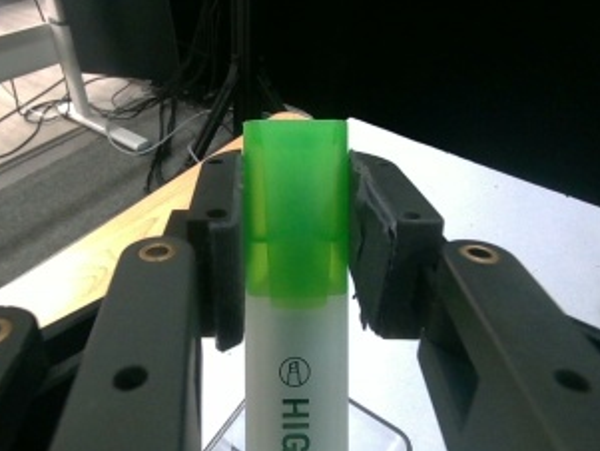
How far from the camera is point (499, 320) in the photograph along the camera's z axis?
64 millimetres

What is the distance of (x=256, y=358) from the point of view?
9.9cm

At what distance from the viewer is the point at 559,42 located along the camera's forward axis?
96.1 cm

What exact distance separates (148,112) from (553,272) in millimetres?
1919

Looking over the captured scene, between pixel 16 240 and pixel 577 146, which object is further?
pixel 16 240

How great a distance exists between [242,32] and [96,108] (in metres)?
0.950

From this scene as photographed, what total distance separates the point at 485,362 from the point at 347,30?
1.329m

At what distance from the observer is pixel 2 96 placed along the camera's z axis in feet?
6.454

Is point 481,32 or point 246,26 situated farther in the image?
point 246,26

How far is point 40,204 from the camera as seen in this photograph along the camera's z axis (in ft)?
4.608

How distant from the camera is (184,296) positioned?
0.212 feet

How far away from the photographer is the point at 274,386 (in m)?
0.099

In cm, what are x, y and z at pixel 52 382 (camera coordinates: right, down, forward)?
(-3.7, 2.3, 6.1)

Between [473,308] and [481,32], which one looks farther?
[481,32]

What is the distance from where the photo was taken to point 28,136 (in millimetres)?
1718

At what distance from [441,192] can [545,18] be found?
2.455 ft

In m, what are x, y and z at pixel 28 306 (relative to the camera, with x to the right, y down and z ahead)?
(-0.211, 0.063, 0.318)

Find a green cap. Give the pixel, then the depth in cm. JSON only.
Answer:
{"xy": [296, 250], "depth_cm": 9.6}
